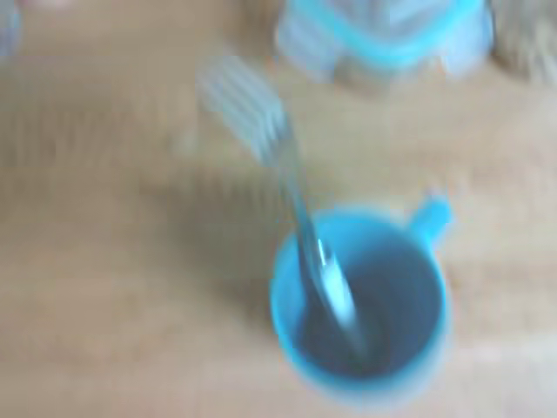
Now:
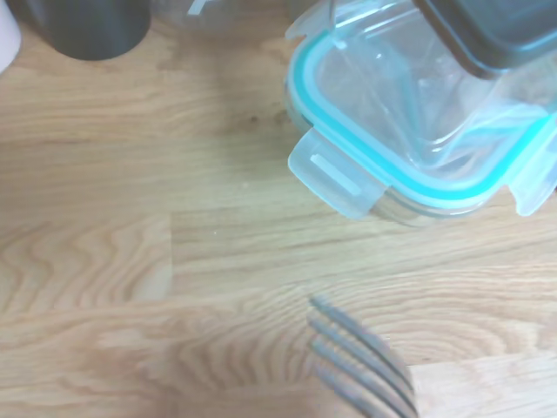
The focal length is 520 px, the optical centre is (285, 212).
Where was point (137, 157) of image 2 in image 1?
[171, 36]
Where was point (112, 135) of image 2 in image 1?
[154, 21]
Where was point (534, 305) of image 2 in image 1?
[463, 136]
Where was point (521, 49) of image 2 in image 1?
out of view
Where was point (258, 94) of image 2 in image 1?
out of view
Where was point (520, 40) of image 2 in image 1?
out of view
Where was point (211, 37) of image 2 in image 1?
out of view
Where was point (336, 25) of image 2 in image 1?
out of view
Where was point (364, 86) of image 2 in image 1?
out of view
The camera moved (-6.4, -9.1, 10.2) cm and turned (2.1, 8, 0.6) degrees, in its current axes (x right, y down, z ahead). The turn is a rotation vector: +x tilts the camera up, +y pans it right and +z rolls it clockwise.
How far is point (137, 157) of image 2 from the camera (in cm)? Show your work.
Match in image 1: (171, 36)
Lens distortion: small
Without the rotation = (171, 36) rotated by (-2.1, -8, -0.6) degrees = (92, 52)
Parallax in y = 52 - 157 = -105 px
Pixels from centre = 52 - 212 = -160 px
Depth = (focal length * move down - pixels from centre * move ahead) / parallax = (520 * (-9.1) - (-160) * 10.2) / (-105) = (-4732 - (-1632)) / (-105) = -3100 / (-105) = 29.5 cm
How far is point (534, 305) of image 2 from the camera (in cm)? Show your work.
Match in image 1: (463, 136)
Lens distortion: small
Without the rotation = (463, 136) rotated by (-2.1, -8, -0.6) degrees = (384, 156)
Parallax in x = 384 - 534 = -150 px
Pixels from centre = 384 - 285 = 99 px
Depth = (focal length * move right - pixels from centre * move ahead) / parallax = (520 * (-6.4) - 99 * 10.2) / (-150) = (-3328 - 1009.8) / (-150) = -4337.8 / (-150) = 28.9 cm
